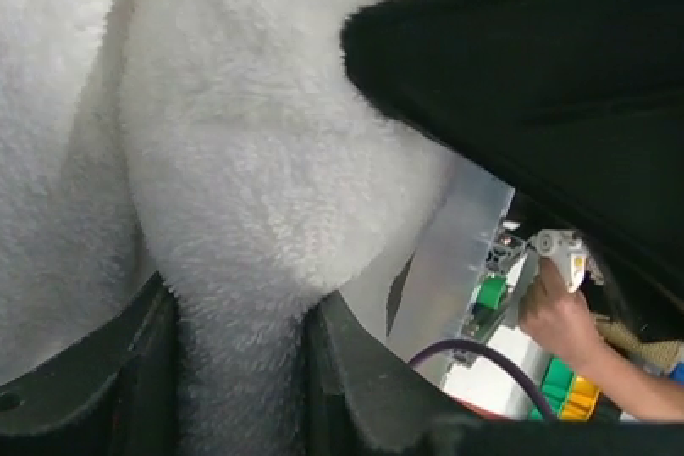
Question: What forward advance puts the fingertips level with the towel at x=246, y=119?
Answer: approx. 8 mm

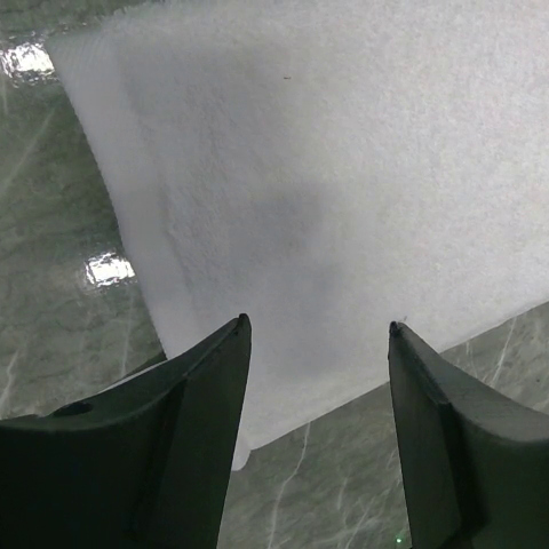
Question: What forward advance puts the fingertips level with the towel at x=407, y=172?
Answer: approx. 105 mm

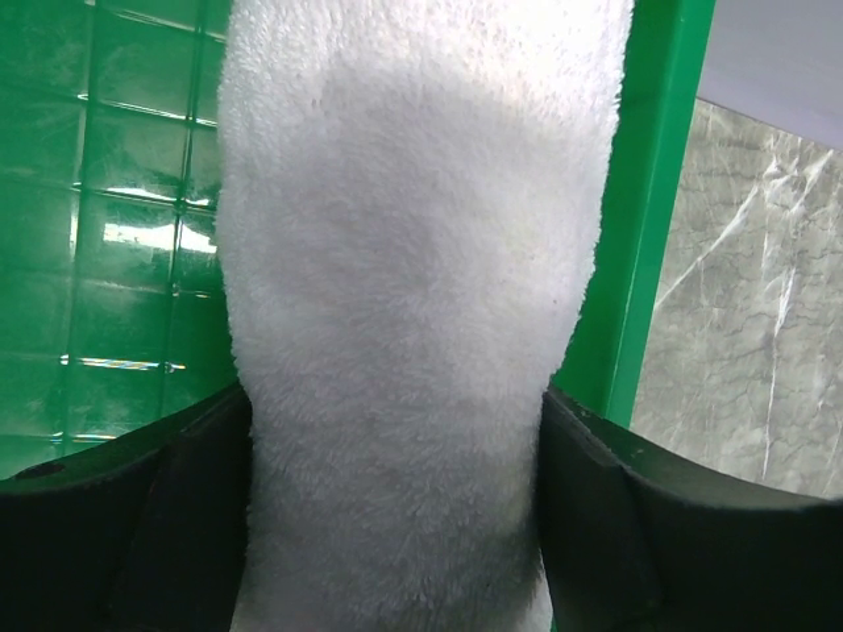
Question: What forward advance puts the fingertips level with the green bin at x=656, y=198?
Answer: approx. 36 mm

